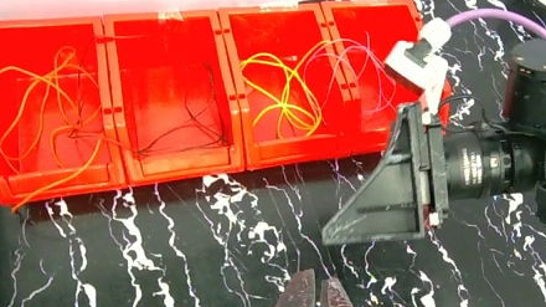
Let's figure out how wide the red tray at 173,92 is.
0.117 metres
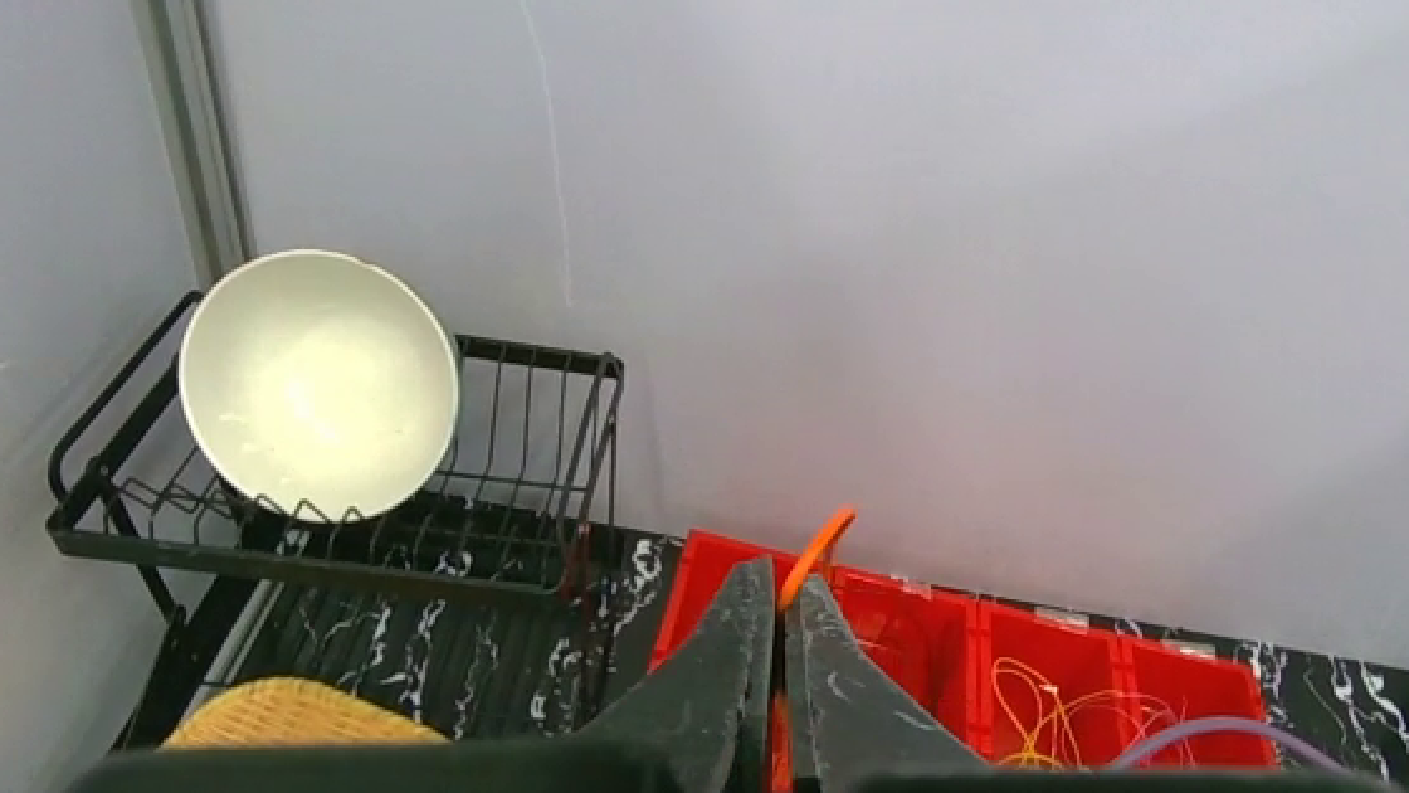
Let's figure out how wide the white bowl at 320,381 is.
0.154 metres
